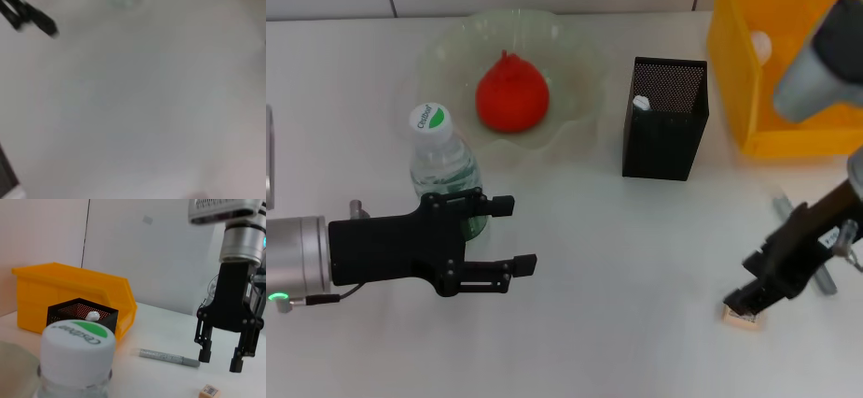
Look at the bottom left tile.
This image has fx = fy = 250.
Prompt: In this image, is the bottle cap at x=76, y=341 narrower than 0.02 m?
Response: No.

